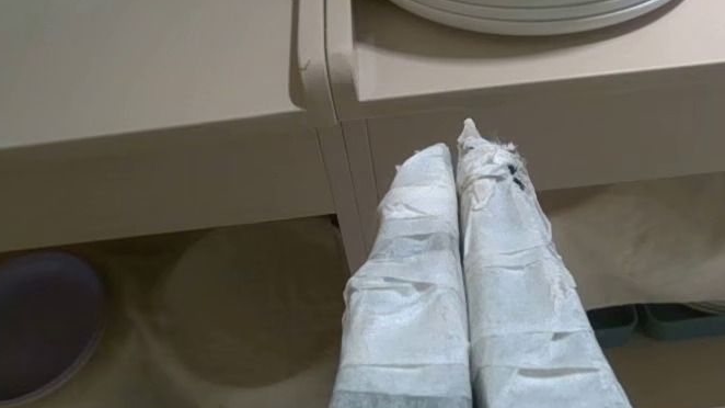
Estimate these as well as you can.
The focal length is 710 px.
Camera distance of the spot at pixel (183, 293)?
~83.6 cm.
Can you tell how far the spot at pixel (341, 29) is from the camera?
~39.3 cm.
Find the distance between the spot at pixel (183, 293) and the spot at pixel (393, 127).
~50.8 cm.
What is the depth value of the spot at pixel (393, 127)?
~40.8 cm.
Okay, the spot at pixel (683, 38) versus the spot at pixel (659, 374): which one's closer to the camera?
The spot at pixel (683, 38).
